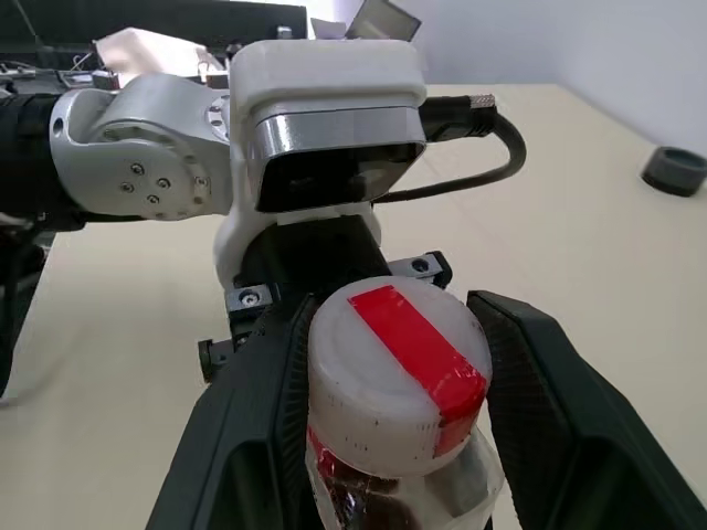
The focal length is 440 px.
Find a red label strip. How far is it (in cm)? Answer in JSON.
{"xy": [453, 383], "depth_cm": 7.8}
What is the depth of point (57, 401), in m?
0.259
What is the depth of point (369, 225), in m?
0.156
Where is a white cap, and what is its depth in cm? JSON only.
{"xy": [389, 336], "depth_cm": 8.6}
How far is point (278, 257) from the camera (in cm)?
14.1
